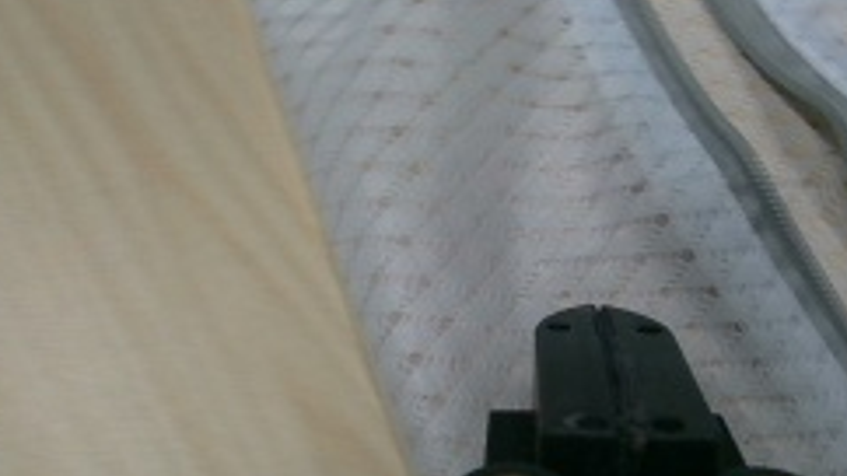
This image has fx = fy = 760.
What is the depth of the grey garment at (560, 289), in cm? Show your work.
Actual size ~ 6.4 cm
Edge pixels: (391, 397), (734, 180)
Size in pixels = sqrt((734 - 391)**2 + (397 - 180)**2) = 406 px
Distance = focal length * actual size / size in pixels = 760 * 6.4 / 406 = 12.0 cm
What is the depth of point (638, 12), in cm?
12.8
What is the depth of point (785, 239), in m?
0.119
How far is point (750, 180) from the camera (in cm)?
12.1
